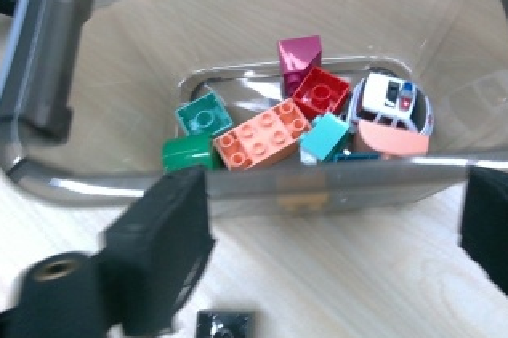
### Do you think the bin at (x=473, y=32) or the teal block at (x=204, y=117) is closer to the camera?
The bin

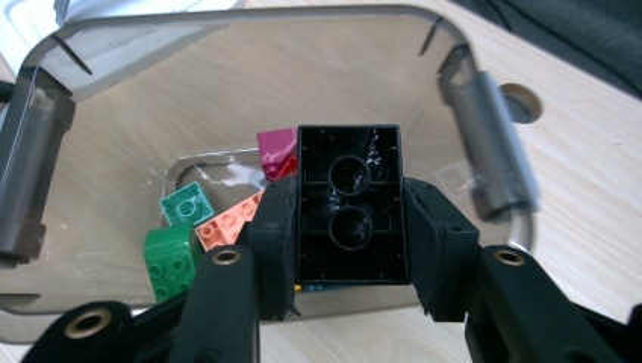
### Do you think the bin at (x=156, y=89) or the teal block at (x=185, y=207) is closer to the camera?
The teal block

